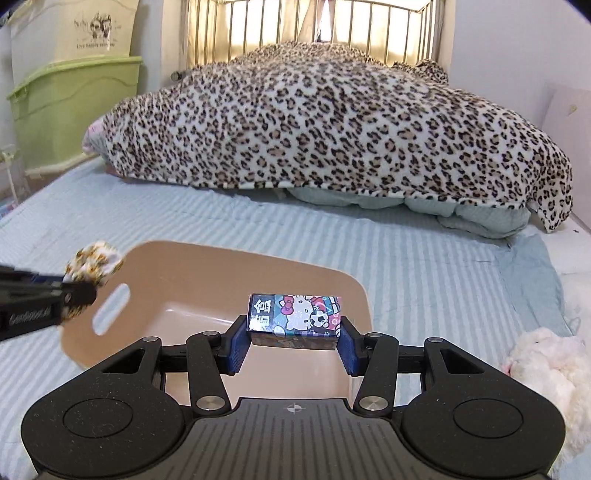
Of the two, the small Hello Kitty box @ (294,319) and the surface at (354,87), the farther is the surface at (354,87).
Measured point to point, the surface at (473,167) and the small Hello Kitty box @ (294,319) are 0.599 m apart.
The surface at (473,167) and the surface at (413,62) differ in depth, and the closer of them is the surface at (473,167).
The surface at (243,26) sits 1.372 m from the camera.
As far as I can tell, the surface at (449,397) is 0.054 m from the camera.
The distance from the camera to the surface at (375,86) comes out to 0.537 m.
The range from the camera to the surface at (494,345) is 0.344 m.
The actual distance between the surface at (354,87) and the surface at (243,26) is close to 1.554 m.
